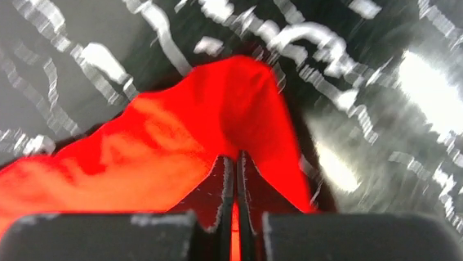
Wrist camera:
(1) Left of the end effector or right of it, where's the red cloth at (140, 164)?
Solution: Left.
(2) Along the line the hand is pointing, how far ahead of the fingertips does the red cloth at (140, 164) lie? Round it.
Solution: It's 2 centimetres.
